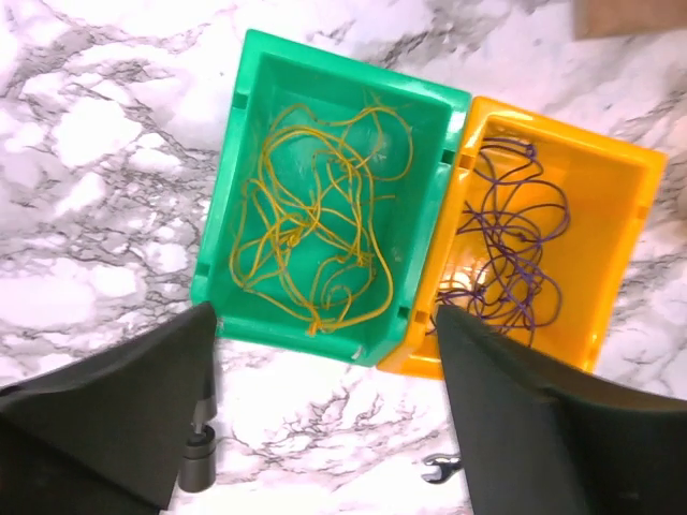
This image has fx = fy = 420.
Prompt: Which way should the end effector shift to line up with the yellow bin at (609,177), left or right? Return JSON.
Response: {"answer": "right"}

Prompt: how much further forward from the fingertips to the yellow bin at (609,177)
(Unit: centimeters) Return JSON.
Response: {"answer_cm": 11.9}

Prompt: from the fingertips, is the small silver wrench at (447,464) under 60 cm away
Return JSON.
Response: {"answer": true}

